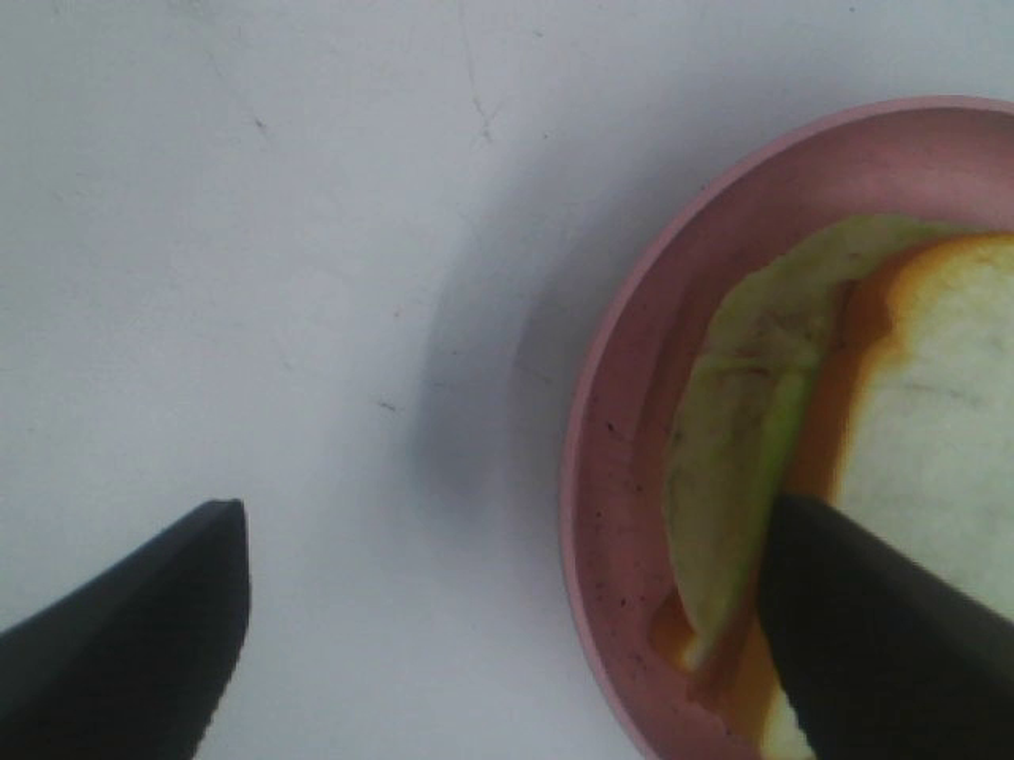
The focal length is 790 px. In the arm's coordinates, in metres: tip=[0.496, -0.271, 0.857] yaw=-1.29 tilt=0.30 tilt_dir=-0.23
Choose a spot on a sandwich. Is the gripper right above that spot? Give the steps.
Sandwich: at (937, 396)
Spot straight below the gripper: (443, 419)
Error right in the image ≈ 0.112 m
Error up in the image ≈ 0.013 m
Image right, in the arm's axes = (cos(yaw), sin(yaw)) = (cos(-1.29), sin(-1.29)) = (0.277, -0.961)
Image up, in the arm's axes = (-sin(yaw), cos(yaw)) = (0.961, 0.277)
Move = error right × image right + error up × image up = 0.112 × (0.277, -0.961) + 0.013 × (0.961, 0.277) = (0.044, -0.104) m
Target = tip + move = (0.496, -0.271) + (0.044, -0.104) = (0.540, -0.375) m
Length of the move = √(0.044² + (-0.104)²) = 0.113 m
Lined up (within 0.02 m)? 0.113 ≥ 0.02, so no
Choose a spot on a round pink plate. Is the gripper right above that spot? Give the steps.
Round pink plate: at (610, 410)
Spot straight below the gripper: (443, 419)
Error right in the image ≈ 0.045 m
Error up in the image ≈ 0.002 m
Image right, in the arm's axes = (cos(yaw), sin(yaw)) = (cos(-1.29), sin(-1.29)) = (0.277, -0.961)
Image up, in the arm's axes = (-sin(yaw), cos(yaw)) = (0.961, 0.277)
Move = error right × image right + error up × image up = 0.045 × (0.277, -0.961) + 0.002 × (0.961, 0.277) = (0.014, -0.043) m
Target = tip + move = (0.496, -0.271) + (0.014, -0.043) = (0.510, -0.314) m
Length of the move = √(0.014² + (-0.043)²) = 0.045 m
Lined up (within 0.02 m)? 0.045 ≥ 0.02, so no
